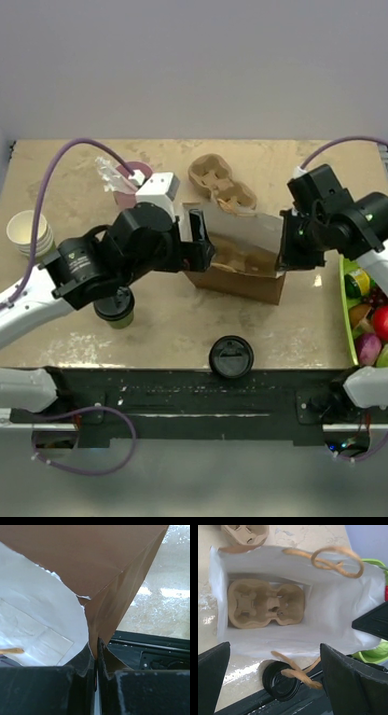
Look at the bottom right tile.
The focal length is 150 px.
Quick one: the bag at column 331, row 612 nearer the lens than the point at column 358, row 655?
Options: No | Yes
Yes
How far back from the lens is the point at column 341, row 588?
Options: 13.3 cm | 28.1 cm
28.1 cm
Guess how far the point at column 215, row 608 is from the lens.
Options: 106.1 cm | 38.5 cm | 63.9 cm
38.5 cm
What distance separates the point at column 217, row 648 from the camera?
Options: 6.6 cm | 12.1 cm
12.1 cm
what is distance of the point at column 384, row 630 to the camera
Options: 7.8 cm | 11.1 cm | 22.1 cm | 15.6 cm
22.1 cm
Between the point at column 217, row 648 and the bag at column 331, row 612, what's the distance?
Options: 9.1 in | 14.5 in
9.1 in
